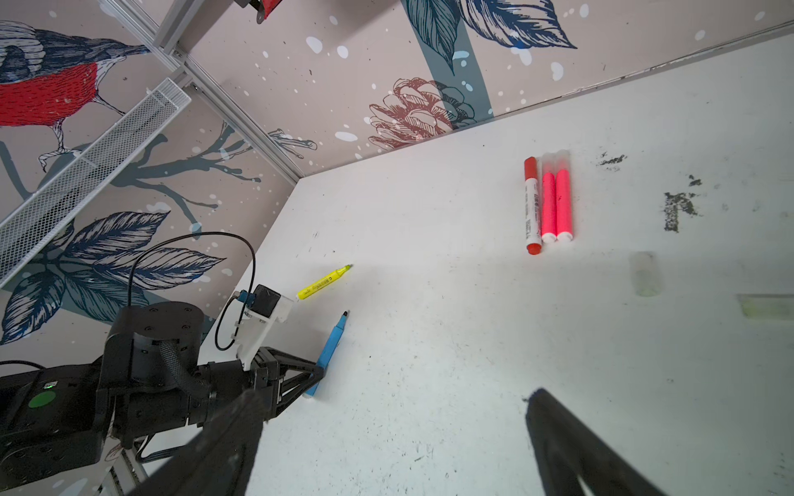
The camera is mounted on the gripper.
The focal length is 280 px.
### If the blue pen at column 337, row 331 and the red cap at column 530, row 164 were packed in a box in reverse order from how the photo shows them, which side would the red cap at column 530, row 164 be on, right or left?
left

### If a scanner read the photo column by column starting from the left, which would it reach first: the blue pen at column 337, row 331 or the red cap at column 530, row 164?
the blue pen

